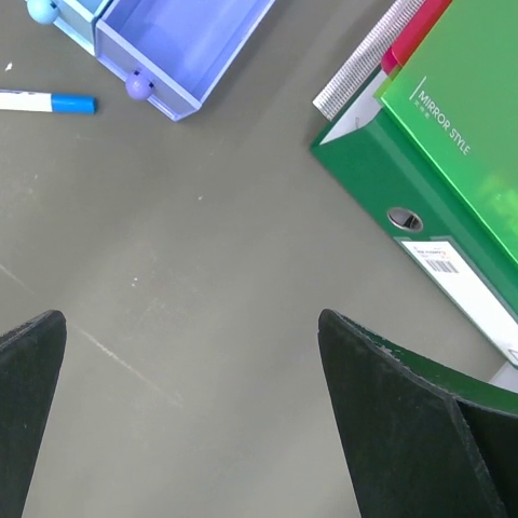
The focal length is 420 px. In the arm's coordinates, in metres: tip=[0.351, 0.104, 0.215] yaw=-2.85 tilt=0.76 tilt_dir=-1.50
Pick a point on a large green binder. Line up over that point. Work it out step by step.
Large green binder: pixel (461, 140)
Where the gripper would land: (143, 254)
Gap right in the picture ≈ 0.203 m
Gap up in the picture ≈ 0.084 m
Picture right, in the arm's axes = (cos(yaw), sin(yaw)) = (cos(-2.85), sin(-2.85)) = (-0.958, -0.287)
Picture up, in the arm's axes = (-sin(yaw), cos(yaw)) = (0.287, -0.958)
Move = gap right · picture right + gap up · picture up = 0.203 · (-0.958, -0.287) + 0.084 · (0.287, -0.958) = (-0.170, -0.139) m
Target = tip + move = (0.351, 0.104) + (-0.170, -0.139) = (0.181, -0.035) m
Distance to move = √((-0.170)² + (-0.139)²) = 0.220 m
Lined up before moving (within 0.02 m)? 0.220 ≥ 0.02, so no
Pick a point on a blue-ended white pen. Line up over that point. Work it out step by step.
Blue-ended white pen: pixel (2, 98)
Where the gripper would land: (143, 254)
Gap right in the picture ≈ -0.098 m
Gap up in the picture ≈ 0.114 m
Picture right, in the arm's axes = (cos(yaw), sin(yaw)) = (cos(-2.85), sin(-2.85)) = (-0.958, -0.287)
Picture up, in the arm's axes = (-sin(yaw), cos(yaw)) = (0.287, -0.958)
Move = gap right · picture right + gap up · picture up = -0.098 · (-0.958, -0.287) + 0.114 · (0.287, -0.958) = (0.127, -0.081) m
Target = tip + move = (0.351, 0.104) + (0.127, -0.081) = (0.478, 0.023) m
Distance to move = √(0.127² + (-0.081)²) = 0.151 m
Lined up before moving (within 0.02 m)? 0.151 ≥ 0.02, so no
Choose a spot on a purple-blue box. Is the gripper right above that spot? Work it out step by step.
Purple-blue box: pixel (180, 43)
Where the gripper would land: (143, 254)
Gap right in the picture ≈ 0.028 m
Gap up in the picture ≈ 0.161 m
Picture right, in the arm's axes = (cos(yaw), sin(yaw)) = (cos(-2.85), sin(-2.85)) = (-0.958, -0.287)
Picture up, in the arm's axes = (-sin(yaw), cos(yaw)) = (0.287, -0.958)
Move = gap right · picture right + gap up · picture up = 0.028 · (-0.958, -0.287) + 0.161 · (0.287, -0.958) = (0.019, -0.162) m
Target = tip + move = (0.351, 0.104) + (0.019, -0.162) = (0.370, -0.058) m
Distance to move = √(0.019² + (-0.162)²) = 0.163 m
Lined up (within 0.02 m)? 0.163 ≥ 0.02, so no
